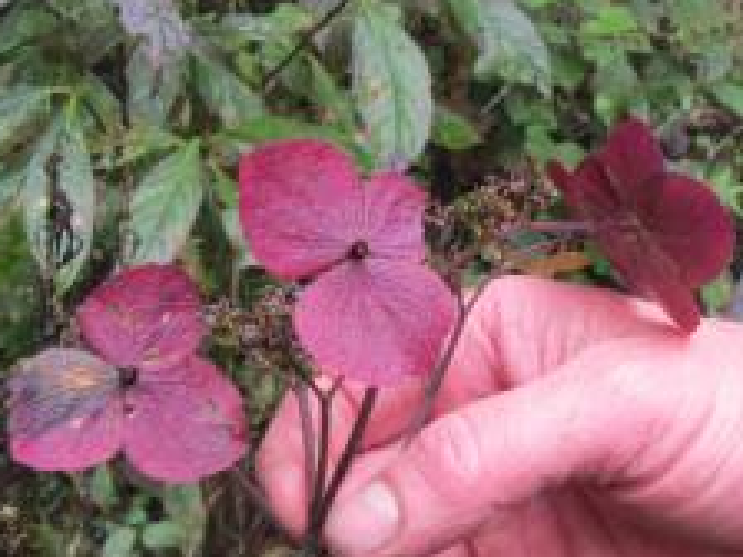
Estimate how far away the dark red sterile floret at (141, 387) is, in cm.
21.2
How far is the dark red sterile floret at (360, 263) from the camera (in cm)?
20.0
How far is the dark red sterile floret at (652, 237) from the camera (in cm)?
23.4
